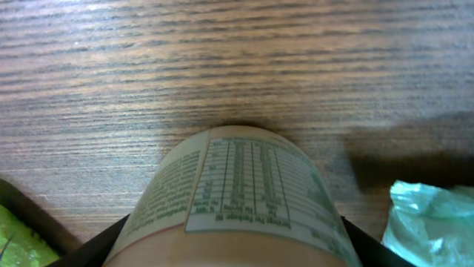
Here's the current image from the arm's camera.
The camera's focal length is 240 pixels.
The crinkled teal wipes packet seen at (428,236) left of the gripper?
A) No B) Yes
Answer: A
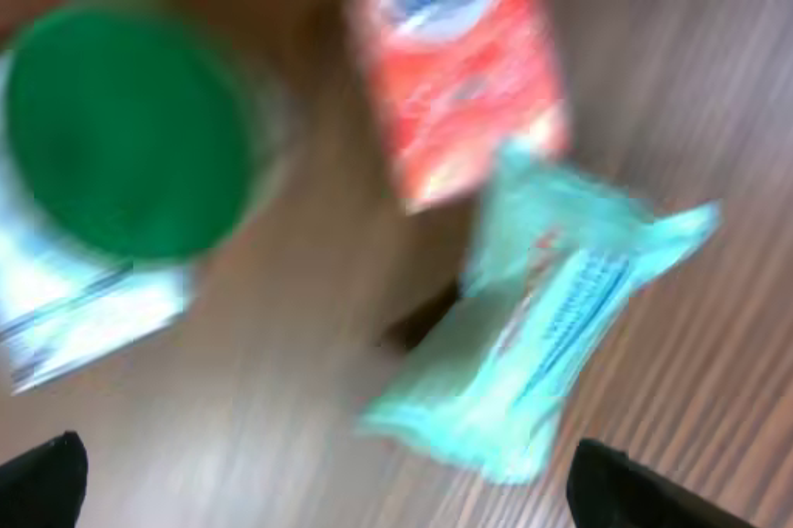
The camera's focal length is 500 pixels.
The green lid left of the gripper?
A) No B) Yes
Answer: B
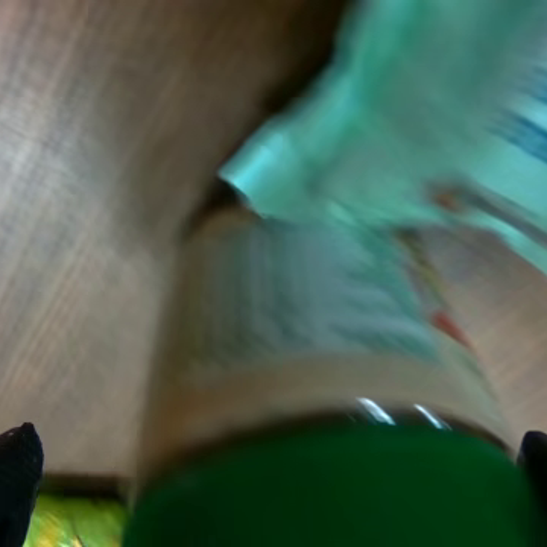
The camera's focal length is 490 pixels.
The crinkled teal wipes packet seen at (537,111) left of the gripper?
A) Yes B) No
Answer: B
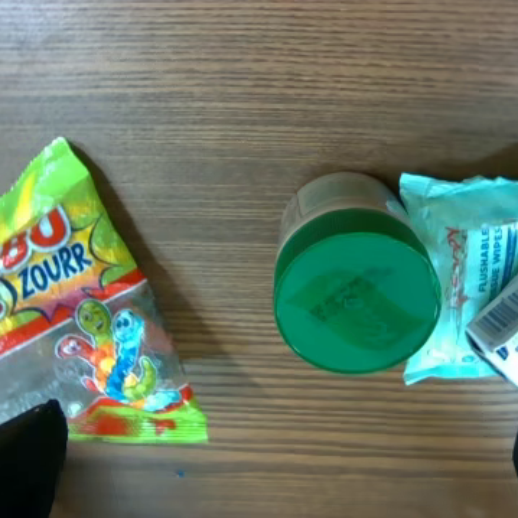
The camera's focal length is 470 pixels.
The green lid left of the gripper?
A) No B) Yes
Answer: A
